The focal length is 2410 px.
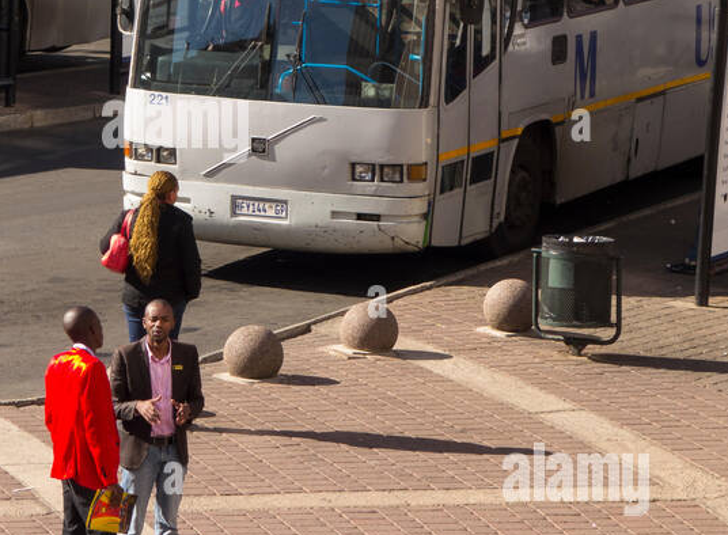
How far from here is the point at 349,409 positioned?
14.4m

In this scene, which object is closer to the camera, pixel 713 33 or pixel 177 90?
pixel 177 90

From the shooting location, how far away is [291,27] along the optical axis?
17138 millimetres

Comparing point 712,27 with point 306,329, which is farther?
point 712,27

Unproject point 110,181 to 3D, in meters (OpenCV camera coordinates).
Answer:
(-2.23, -0.76, 21.16)

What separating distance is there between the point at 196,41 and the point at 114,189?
12.0 ft

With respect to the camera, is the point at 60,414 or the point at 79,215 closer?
the point at 60,414

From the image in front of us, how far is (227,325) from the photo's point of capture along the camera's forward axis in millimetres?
16592

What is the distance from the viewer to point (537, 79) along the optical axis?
1866 centimetres

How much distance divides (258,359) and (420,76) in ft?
10.3

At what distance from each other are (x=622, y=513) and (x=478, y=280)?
5416 millimetres

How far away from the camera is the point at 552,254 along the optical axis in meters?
15.8

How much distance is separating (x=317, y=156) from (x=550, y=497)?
15.7ft

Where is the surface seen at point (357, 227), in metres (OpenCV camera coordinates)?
(-0.04, -0.28, 17.14)

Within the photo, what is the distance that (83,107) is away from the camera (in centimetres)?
2436

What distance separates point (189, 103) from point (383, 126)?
1.42 m

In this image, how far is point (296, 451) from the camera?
13.5 m

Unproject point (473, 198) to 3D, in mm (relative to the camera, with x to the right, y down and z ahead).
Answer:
(803, -507, 17876)

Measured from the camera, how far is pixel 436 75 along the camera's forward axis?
17.2 metres

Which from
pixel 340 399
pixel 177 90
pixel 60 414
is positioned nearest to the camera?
pixel 60 414

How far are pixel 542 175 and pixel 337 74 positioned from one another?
8.72ft

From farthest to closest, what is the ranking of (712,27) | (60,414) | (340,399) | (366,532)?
(712,27) > (340,399) > (366,532) > (60,414)

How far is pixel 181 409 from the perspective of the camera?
34.9 feet
